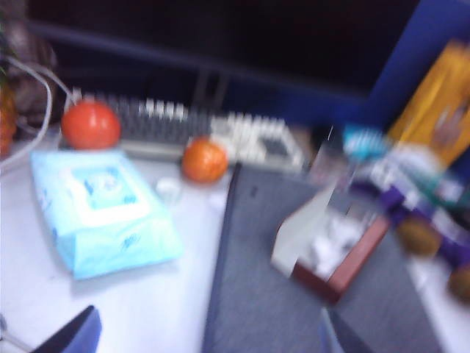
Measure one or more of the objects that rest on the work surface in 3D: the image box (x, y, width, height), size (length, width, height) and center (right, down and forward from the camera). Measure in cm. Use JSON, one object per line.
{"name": "light blue wipes pack", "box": [31, 150, 151, 129], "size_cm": [20.2, 11.9, 4.2], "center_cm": [-16.6, 3.8, 41.3]}

